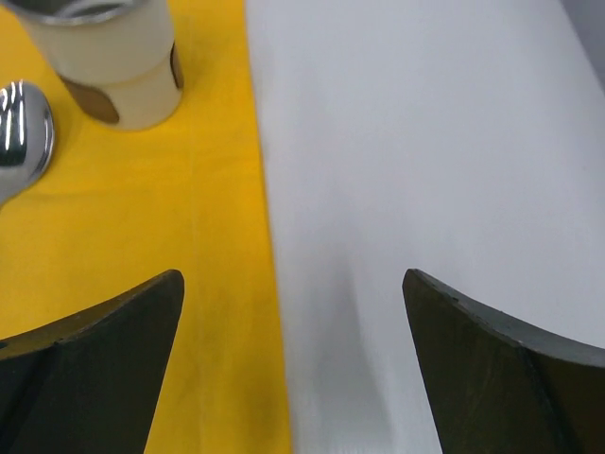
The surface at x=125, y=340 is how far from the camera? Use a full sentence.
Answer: The surface at x=125, y=340 appears at a camera distance of 0.100 meters.
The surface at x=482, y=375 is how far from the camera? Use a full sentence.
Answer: The surface at x=482, y=375 appears at a camera distance of 0.089 meters.
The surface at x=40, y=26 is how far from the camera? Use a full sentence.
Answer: The surface at x=40, y=26 appears at a camera distance of 0.163 meters.
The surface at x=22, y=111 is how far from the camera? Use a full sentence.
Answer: The surface at x=22, y=111 appears at a camera distance of 0.199 meters.
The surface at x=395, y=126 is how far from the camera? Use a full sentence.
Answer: The surface at x=395, y=126 appears at a camera distance of 0.258 meters.
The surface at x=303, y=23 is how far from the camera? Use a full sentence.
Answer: The surface at x=303, y=23 appears at a camera distance of 0.293 meters.
